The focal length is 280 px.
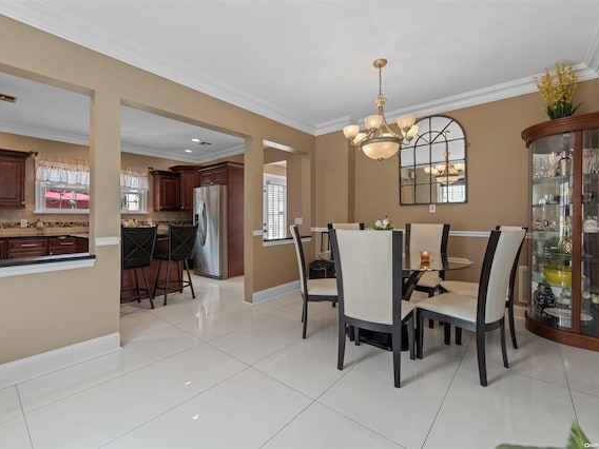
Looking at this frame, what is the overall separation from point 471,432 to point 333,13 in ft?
9.19

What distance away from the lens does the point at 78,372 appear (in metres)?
1.99

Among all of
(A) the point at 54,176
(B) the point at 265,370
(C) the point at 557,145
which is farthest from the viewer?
(A) the point at 54,176

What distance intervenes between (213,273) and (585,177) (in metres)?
5.11

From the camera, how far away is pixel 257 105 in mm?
3683

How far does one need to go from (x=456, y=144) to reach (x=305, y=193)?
2223mm

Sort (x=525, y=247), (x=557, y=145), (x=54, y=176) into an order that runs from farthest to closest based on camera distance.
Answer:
(x=54, y=176) → (x=525, y=247) → (x=557, y=145)

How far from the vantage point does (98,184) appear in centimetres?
224

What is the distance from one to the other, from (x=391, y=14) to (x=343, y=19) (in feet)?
1.17

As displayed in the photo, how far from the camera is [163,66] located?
2.69 metres

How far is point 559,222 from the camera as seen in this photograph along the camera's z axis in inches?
110

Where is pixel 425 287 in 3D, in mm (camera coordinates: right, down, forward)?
(1245, 627, 2903)

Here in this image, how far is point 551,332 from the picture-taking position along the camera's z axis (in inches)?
106

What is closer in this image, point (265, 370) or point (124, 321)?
point (265, 370)

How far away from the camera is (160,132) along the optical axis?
4762 mm

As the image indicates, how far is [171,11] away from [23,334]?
8.45 feet

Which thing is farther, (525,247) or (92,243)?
(525,247)

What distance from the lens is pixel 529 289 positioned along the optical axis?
118 inches

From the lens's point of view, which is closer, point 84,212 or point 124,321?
point 124,321

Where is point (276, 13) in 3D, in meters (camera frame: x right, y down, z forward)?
(-0.18, -1.58, 2.12)

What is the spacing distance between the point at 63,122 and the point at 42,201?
1418 mm

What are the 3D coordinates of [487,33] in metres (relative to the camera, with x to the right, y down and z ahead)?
(1.54, -1.58, 2.43)

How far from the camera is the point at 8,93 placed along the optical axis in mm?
3147
